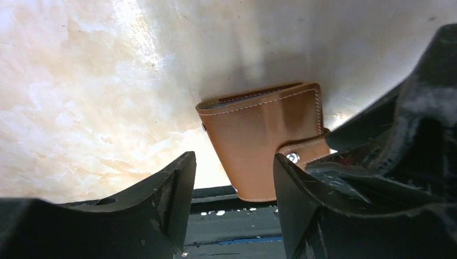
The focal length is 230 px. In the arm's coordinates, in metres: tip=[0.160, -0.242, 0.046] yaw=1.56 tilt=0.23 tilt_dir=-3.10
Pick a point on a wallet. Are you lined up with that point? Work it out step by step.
Wallet: at (262, 122)
Where the gripper would land: (232, 140)
Offset right in the picture ≈ 0.020 m
Offset up in the picture ≈ 0.017 m
Picture right, in the arm's axes = (cos(yaw), sin(yaw)) = (cos(1.56), sin(1.56)) = (0.011, 1.000)
Picture up, in the arm's axes = (-sin(yaw), cos(yaw)) = (-1.000, 0.011)
Move = offset right · picture right + offset up · picture up = 0.020 · (0.011, 1.000) + 0.017 · (-1.000, 0.011) = (-0.017, 0.020) m
Goal = tip + move = (0.160, -0.242) + (-0.017, 0.020) = (0.143, -0.222) m
Length of the move = √((-0.017)² + 0.020²) = 0.026 m
Lined up (within 0.02 m)? 0.026 ≥ 0.02, so no
